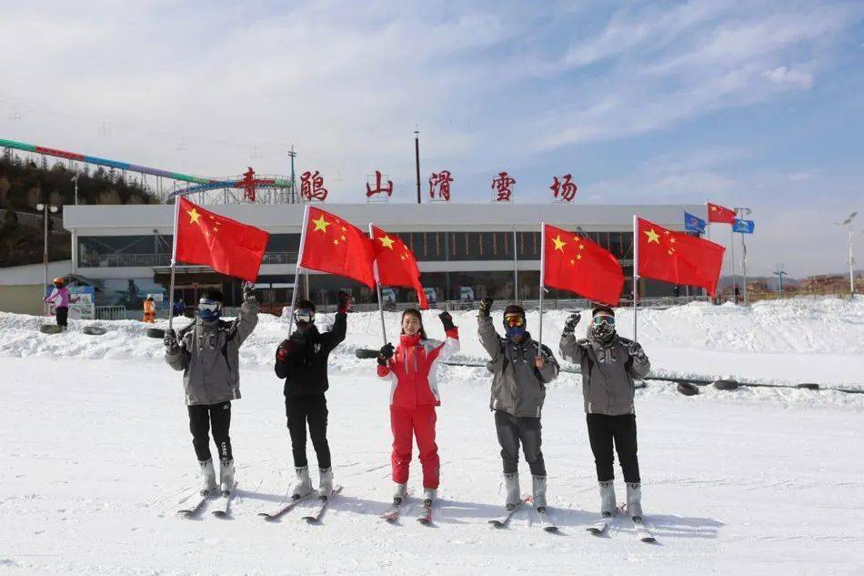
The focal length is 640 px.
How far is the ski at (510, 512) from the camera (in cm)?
496.9
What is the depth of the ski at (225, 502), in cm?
517.4
